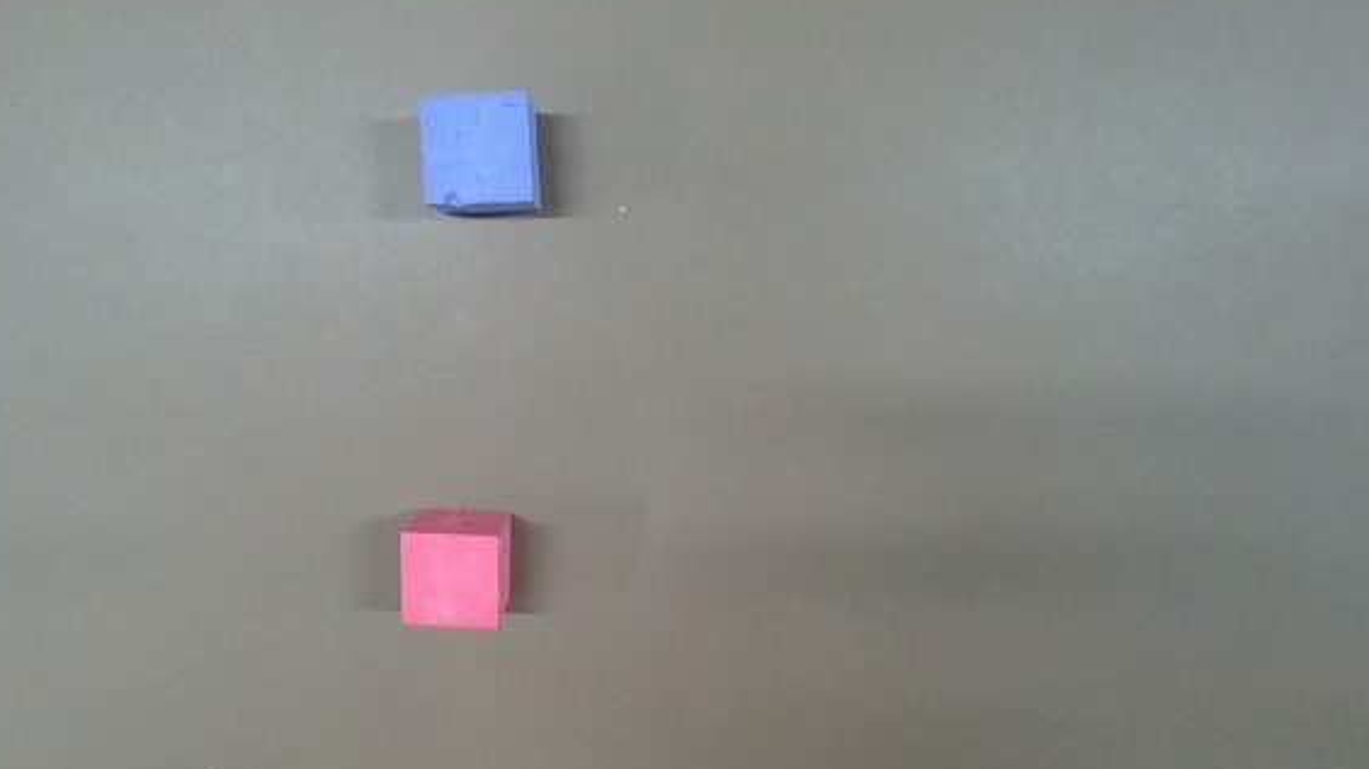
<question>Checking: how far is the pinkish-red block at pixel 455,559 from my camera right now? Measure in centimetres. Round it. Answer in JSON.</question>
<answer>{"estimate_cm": 57}</answer>
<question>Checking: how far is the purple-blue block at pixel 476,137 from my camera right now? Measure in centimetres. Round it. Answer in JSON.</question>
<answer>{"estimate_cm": 52}</answer>
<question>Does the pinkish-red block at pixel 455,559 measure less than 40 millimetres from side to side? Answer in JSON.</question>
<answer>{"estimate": false}</answer>
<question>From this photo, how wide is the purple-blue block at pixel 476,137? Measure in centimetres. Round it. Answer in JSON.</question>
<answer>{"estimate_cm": 6}</answer>
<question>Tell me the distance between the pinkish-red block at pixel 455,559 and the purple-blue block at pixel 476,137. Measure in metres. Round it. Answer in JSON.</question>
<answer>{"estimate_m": 0.24}</answer>
